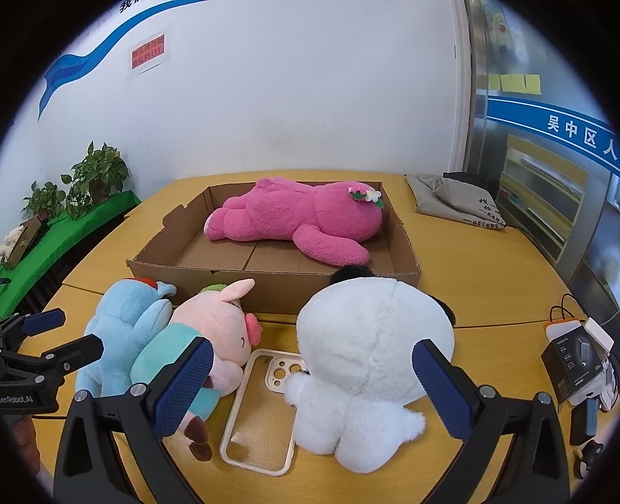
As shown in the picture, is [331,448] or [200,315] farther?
[200,315]

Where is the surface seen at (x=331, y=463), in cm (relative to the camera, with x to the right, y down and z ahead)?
(2.0, 19.6, 17.9)

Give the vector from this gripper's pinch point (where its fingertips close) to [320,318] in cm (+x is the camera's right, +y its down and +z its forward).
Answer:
(0.7, 0.9, 8.3)

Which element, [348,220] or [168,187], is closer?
[348,220]

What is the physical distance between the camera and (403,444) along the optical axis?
0.188 metres

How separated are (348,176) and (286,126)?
1.092ft

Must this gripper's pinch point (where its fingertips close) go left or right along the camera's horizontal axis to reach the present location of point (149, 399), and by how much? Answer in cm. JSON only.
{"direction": "left", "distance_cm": 5.5}

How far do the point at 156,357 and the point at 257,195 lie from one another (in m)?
0.342

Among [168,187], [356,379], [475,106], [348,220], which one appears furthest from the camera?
[168,187]

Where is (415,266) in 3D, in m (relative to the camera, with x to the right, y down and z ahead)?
(0.140, -0.002, 0.300)

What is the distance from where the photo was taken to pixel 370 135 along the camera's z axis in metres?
0.836

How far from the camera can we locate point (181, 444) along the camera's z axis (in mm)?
183

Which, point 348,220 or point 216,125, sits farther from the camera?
point 216,125

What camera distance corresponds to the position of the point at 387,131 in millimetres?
814

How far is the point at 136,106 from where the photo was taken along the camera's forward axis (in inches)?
29.46

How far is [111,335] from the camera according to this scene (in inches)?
7.87

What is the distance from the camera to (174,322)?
0.729ft

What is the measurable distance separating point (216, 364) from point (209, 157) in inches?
40.38

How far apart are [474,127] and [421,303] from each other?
3.240ft

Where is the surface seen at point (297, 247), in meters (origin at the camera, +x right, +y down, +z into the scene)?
(-0.026, -0.038, 0.434)

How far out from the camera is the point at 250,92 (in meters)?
0.754

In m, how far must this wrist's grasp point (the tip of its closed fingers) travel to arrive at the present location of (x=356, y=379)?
0.078

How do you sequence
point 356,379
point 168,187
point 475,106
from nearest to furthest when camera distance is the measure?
point 356,379, point 475,106, point 168,187

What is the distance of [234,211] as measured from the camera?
472 mm

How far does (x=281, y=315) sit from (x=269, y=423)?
0.156m

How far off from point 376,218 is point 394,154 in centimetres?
63.5

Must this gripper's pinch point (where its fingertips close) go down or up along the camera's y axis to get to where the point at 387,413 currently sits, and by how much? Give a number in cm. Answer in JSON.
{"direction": "down", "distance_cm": 8.5}
